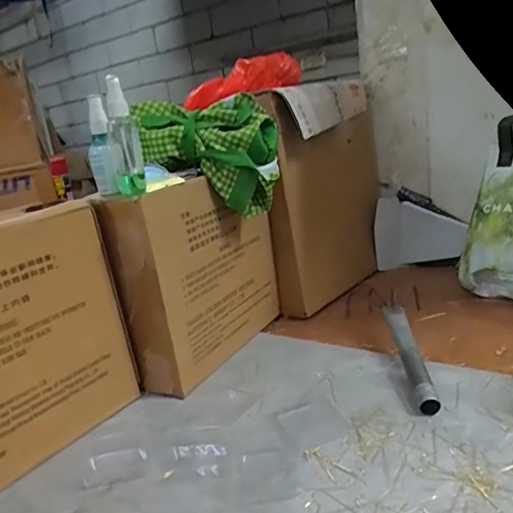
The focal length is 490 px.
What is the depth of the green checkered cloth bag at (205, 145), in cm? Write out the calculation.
Opposite edges: (142, 152), (277, 152)
Actual size ~ 19.1 cm
Size in the image = 277 - 142 = 135 px
Depth = focal length * actual size / size in the image = 490 * 19.1 / 135 = 69.3 cm
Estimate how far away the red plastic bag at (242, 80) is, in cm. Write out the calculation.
Opposite edges: (185, 99), (301, 69)
Actual size ~ 19.9 cm
Size in the image = sqrt((301 - 185)**2 + (99 - 69)**2) = 120 px
Depth = focal length * actual size / size in the image = 490 * 19.9 / 120 = 81.3 cm
